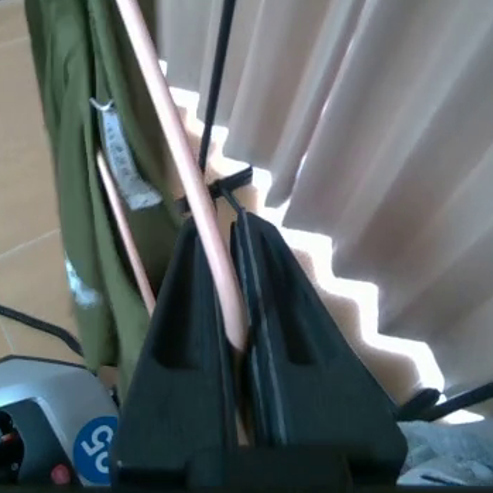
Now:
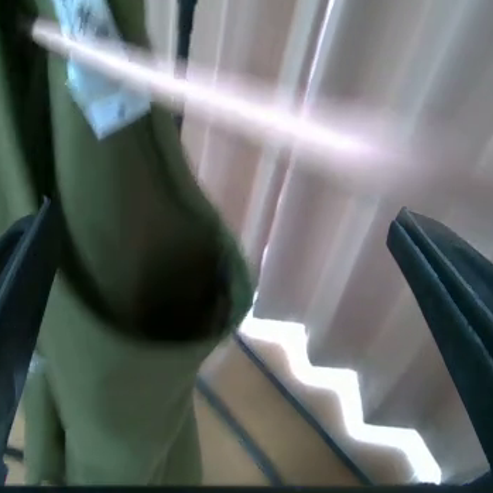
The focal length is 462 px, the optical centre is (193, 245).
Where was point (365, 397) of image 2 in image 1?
[382, 311]
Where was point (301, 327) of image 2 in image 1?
[328, 239]
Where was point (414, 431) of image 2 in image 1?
[425, 344]
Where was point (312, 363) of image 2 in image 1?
[336, 274]
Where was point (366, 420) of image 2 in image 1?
[380, 330]
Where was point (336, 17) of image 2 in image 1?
out of view
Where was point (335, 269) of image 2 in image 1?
[372, 184]
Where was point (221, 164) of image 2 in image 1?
[267, 66]
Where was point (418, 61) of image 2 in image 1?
out of view
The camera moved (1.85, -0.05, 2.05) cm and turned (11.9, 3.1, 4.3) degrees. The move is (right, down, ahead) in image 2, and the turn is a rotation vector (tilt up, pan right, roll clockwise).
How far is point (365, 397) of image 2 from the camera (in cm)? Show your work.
Same point in image 1: (382, 311)
Lens distortion: small
Corrected for the turn = (382, 311) rotated by (-11.9, -3.1, -4.3) degrees = (370, 397)
Shift in x = 370 - 365 = 5 px, too small to triangulate
Depth by eye ~ 103.5 cm
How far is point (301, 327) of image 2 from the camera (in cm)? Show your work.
Same point in image 1: (328, 239)
Lens distortion: small
Corrected for the turn = (328, 239) rotated by (-11.9, -3.1, -4.3) degrees = (306, 326)
Shift in x = 306 - 301 = 5 px, too small to triangulate
Depth by eye ~ 110.8 cm
